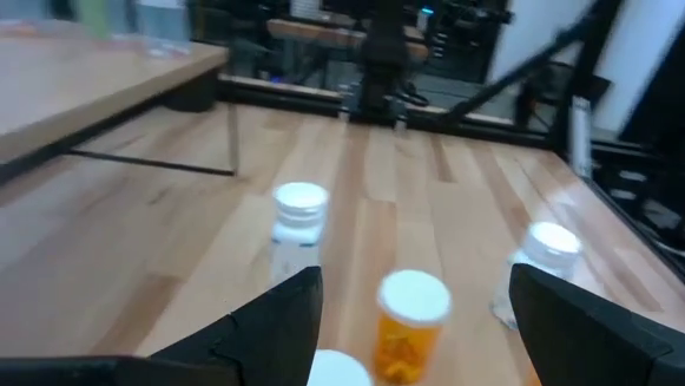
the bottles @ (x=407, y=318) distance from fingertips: 116 millimetres.
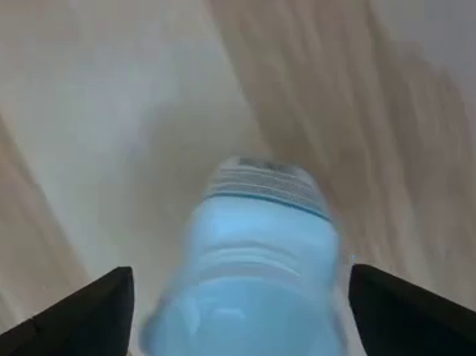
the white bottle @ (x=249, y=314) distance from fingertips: 36 millimetres.
